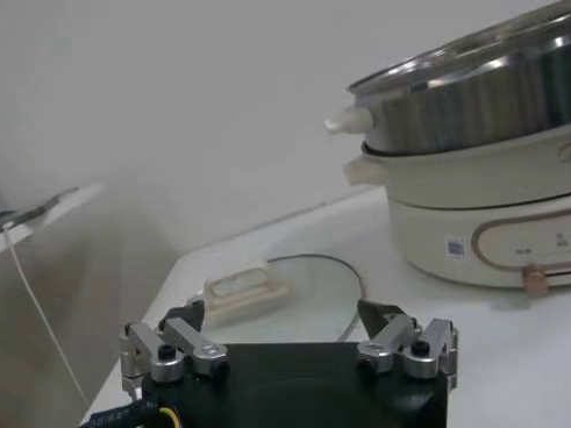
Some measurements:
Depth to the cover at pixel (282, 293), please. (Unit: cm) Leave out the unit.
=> 46.5
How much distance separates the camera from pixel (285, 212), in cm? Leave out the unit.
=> 80.2
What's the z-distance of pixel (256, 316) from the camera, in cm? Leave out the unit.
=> 48.0
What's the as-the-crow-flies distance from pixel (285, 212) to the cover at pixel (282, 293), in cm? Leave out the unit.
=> 35.1
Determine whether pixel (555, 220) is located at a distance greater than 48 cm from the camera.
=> no
